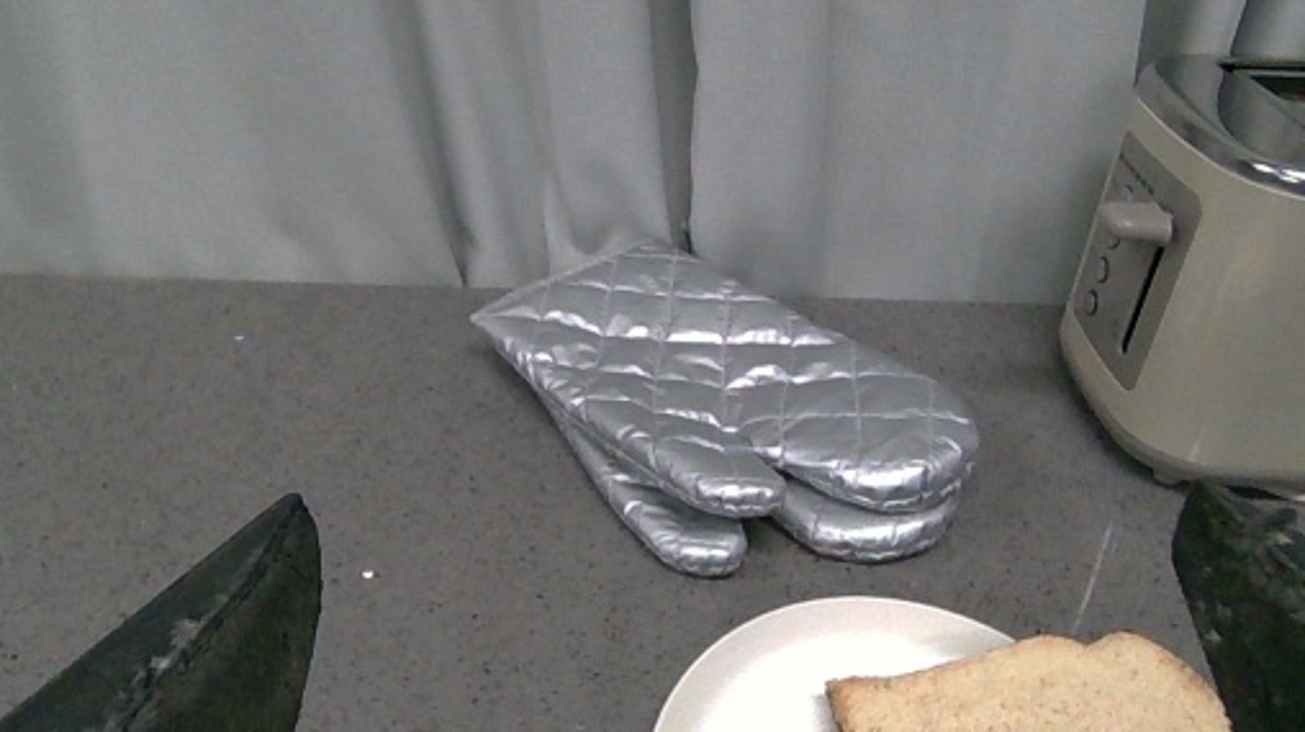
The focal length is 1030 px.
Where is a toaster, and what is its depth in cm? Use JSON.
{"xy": [1265, 309], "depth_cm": 46.1}
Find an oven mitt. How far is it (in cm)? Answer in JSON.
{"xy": [700, 386], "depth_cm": 55.6}
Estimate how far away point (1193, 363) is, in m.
0.49
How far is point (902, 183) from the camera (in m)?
0.65
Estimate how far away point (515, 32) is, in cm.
61.4
